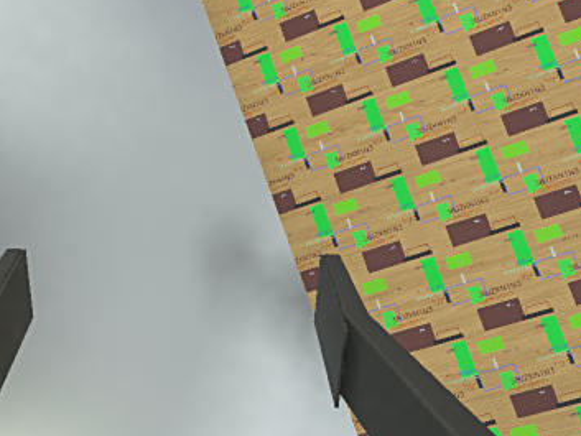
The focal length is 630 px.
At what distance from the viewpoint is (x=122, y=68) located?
30.3 cm

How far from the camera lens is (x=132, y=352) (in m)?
0.304

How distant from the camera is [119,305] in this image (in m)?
0.305

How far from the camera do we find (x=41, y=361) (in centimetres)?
30.9

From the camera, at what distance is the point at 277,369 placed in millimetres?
297

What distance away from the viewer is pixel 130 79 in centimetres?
30.3

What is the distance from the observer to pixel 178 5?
30.0 centimetres

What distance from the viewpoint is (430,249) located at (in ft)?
3.856

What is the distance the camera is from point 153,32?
0.989 feet
